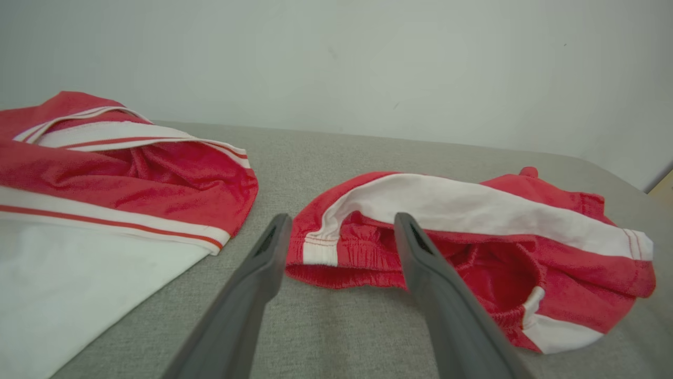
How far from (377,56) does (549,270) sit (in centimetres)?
49.5

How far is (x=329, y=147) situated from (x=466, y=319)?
0.299 m

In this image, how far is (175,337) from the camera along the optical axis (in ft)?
0.432

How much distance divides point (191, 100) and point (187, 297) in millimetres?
483

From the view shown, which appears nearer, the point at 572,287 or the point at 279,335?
the point at 279,335

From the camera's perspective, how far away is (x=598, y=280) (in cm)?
18.4

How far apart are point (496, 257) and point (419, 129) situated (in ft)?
1.682

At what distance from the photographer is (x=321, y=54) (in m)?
0.503

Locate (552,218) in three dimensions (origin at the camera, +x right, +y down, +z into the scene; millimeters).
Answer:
(153, 13, 179)

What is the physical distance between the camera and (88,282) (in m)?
0.142

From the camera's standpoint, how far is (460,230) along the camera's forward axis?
166 millimetres

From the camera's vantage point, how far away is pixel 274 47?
0.479 meters

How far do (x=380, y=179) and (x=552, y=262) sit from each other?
146 mm

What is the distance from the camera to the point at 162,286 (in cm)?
14.9

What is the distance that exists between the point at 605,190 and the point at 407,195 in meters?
0.482

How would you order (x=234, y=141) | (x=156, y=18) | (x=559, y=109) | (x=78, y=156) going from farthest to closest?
(x=559, y=109) > (x=156, y=18) > (x=234, y=141) > (x=78, y=156)

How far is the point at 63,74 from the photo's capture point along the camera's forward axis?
432mm

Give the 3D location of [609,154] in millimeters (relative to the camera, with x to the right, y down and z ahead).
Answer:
(943, -162, 854)

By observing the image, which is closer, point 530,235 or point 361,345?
point 361,345

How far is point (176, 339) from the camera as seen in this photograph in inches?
5.16

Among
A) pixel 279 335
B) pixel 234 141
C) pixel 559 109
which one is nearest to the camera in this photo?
pixel 279 335

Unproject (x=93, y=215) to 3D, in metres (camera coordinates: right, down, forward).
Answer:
(-0.168, 0.010, 0.169)
